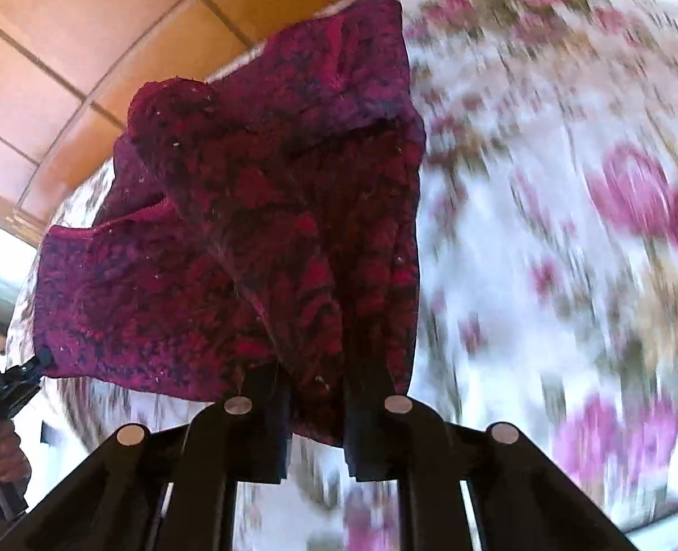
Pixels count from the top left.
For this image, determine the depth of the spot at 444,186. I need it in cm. That's 19.4 cm.
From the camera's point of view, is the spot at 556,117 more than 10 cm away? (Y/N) Y
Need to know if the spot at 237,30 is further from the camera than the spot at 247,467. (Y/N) Y
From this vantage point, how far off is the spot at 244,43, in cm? Close to 49.1 cm.
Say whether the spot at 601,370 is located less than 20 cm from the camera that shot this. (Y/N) Y
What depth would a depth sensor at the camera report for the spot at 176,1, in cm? 39.4 cm, roughly.
